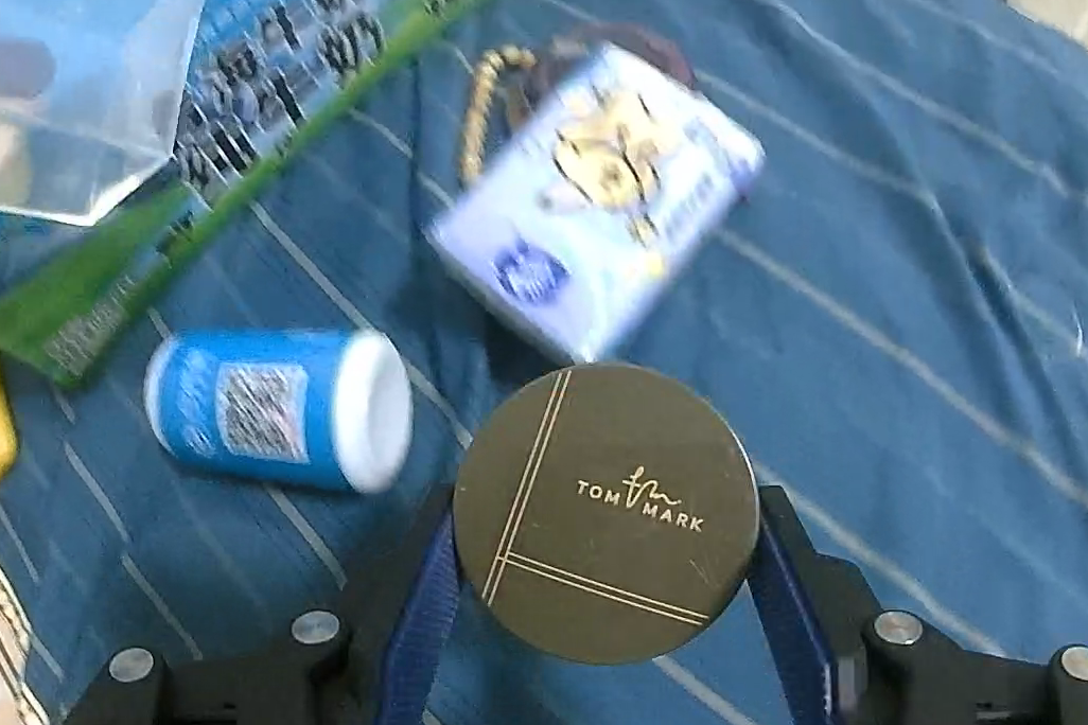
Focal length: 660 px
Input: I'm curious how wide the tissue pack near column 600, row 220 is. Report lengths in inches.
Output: roughly 2.7 in
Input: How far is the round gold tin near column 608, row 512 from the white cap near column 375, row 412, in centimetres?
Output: roughly 10.1 cm
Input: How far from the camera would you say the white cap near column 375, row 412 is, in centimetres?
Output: roughly 18.3 cm
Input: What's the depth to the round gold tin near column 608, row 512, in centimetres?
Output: roughly 10.8 cm
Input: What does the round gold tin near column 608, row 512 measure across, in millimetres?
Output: roughly 53 mm
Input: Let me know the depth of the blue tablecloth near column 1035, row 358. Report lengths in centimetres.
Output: roughly 21.2 cm
